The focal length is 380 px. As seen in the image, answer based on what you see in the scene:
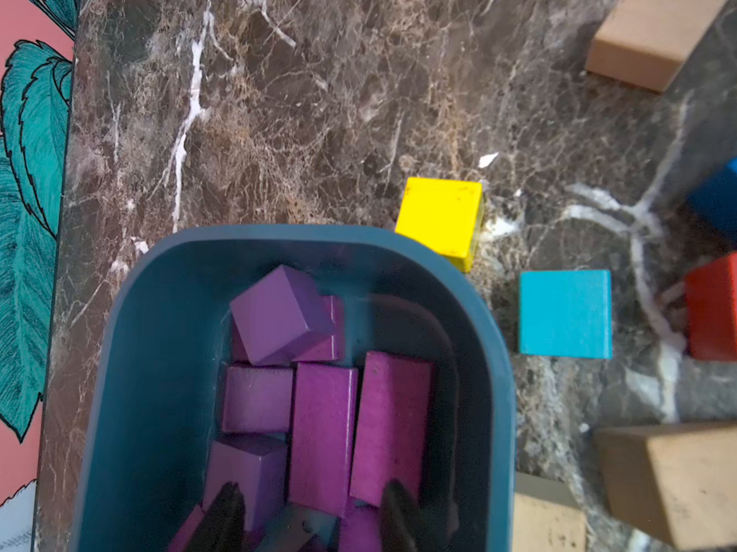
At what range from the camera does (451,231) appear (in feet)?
0.502

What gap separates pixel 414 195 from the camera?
6.31 inches

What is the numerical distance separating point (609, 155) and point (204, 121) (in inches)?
8.92

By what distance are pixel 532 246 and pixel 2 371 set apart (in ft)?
1.259

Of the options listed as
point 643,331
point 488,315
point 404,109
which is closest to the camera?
point 488,315

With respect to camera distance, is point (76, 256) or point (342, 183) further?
point (76, 256)

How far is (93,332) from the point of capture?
0.248 meters

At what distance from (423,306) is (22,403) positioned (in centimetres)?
34.0

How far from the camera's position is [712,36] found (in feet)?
0.541

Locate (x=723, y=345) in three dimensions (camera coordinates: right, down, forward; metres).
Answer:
(0.103, 0.020, 0.129)

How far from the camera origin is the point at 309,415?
172mm

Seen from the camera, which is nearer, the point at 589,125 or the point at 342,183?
the point at 589,125

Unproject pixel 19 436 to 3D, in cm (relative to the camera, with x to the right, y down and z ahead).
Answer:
(-28.9, 12.5, 26.6)

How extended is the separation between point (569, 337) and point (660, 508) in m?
0.052

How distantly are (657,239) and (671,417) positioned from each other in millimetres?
60

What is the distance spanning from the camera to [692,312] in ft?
0.485

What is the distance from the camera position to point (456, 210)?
154 mm

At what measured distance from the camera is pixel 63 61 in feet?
1.108

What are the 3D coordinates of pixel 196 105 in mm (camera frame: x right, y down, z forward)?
(-120, -111, 249)

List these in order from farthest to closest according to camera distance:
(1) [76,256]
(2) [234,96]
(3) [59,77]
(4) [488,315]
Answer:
1. (3) [59,77]
2. (1) [76,256]
3. (2) [234,96]
4. (4) [488,315]

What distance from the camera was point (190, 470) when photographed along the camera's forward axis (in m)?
0.192

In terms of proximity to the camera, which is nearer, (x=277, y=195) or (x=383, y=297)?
(x=383, y=297)

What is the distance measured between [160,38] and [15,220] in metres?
0.191
